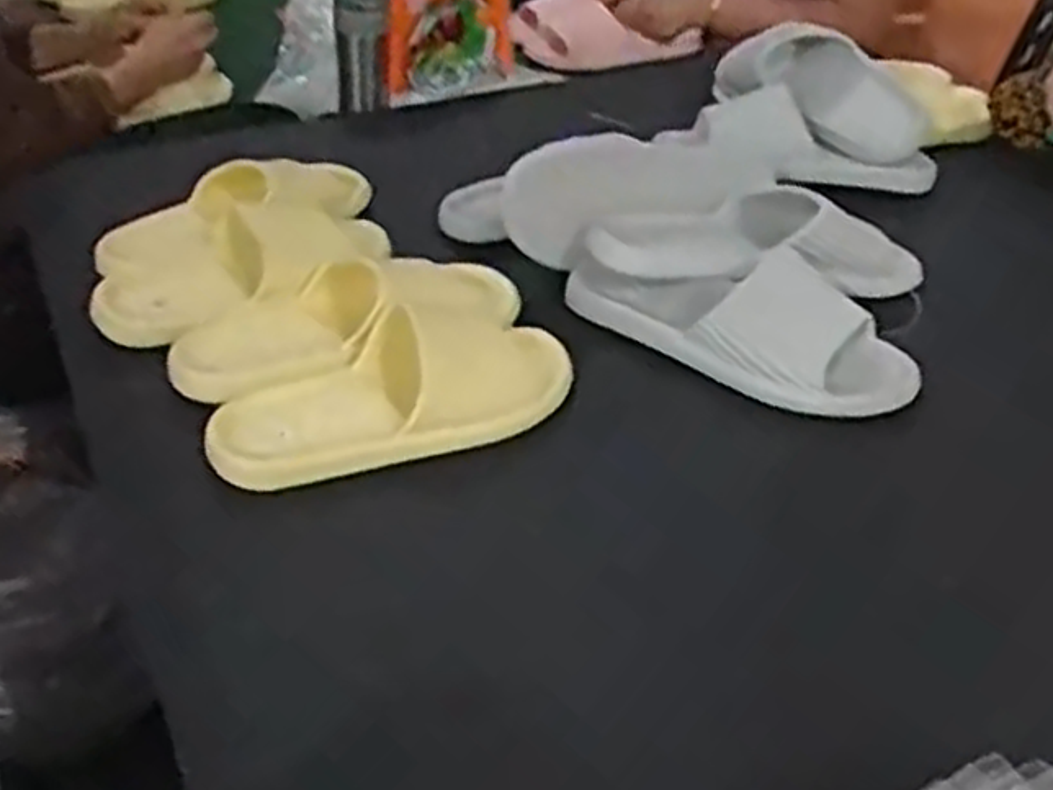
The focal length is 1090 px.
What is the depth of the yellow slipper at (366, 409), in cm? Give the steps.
Opposite edges: (205, 428), (566, 349)
Physical size across the line of sight ≈ 24.5 cm
Apparent size = √((566 - 205)² + (428 - 349)²) = 370 px
Depth = focal length · physical size / apparent size = 1090 · 24.5 / 370 = 72.2 cm
